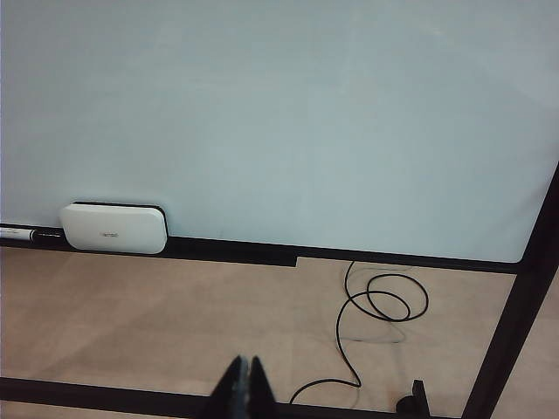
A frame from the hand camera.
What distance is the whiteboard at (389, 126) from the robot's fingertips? 36.8 centimetres
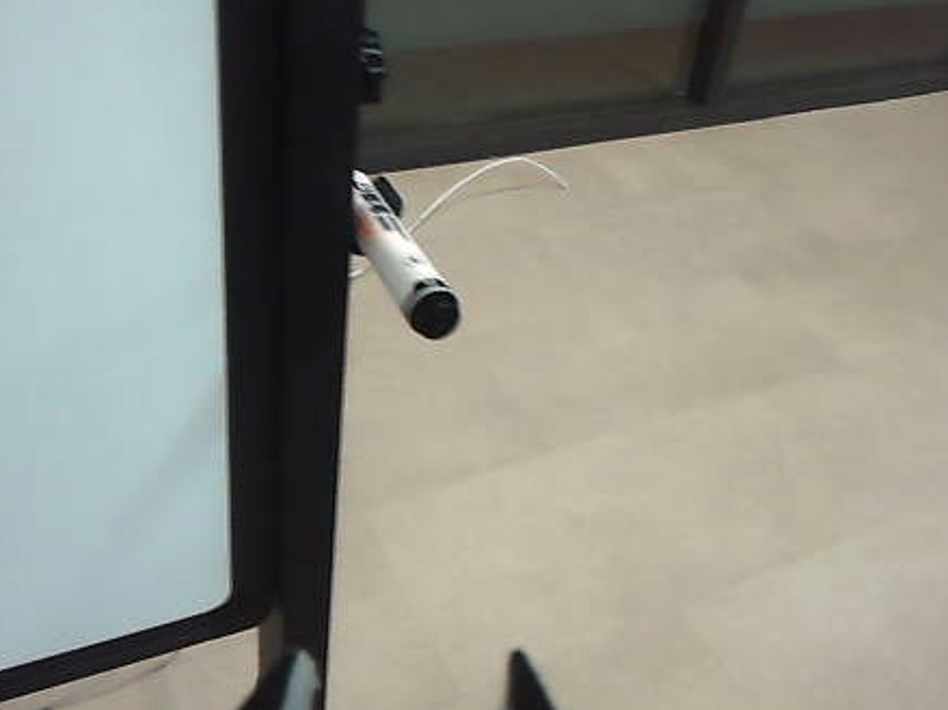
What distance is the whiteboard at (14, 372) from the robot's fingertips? 23.8 centimetres
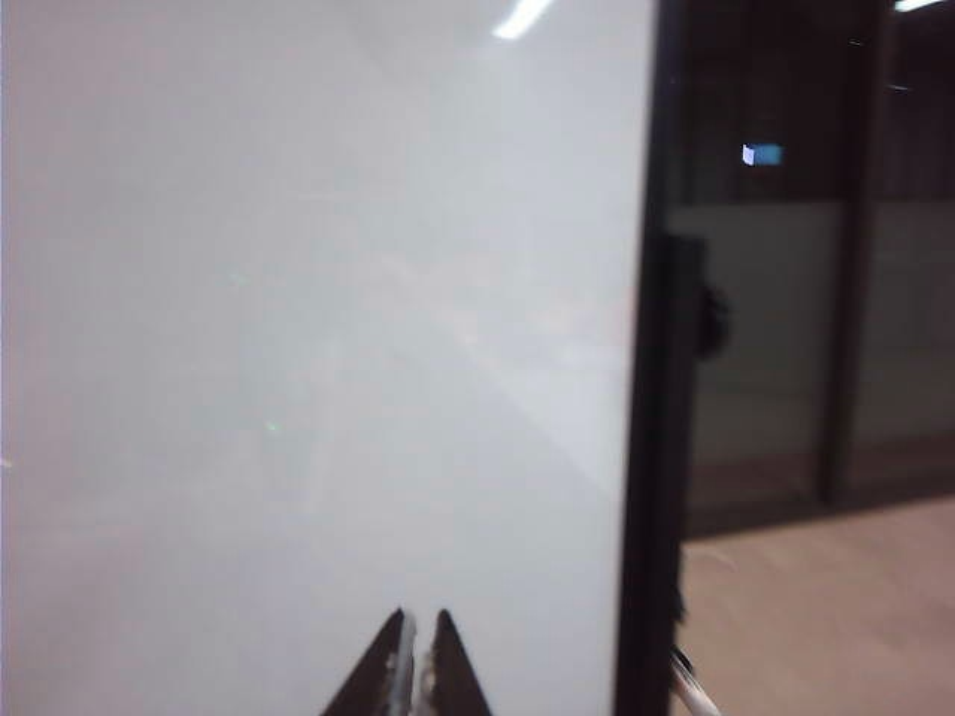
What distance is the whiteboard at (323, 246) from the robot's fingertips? 28.4 centimetres
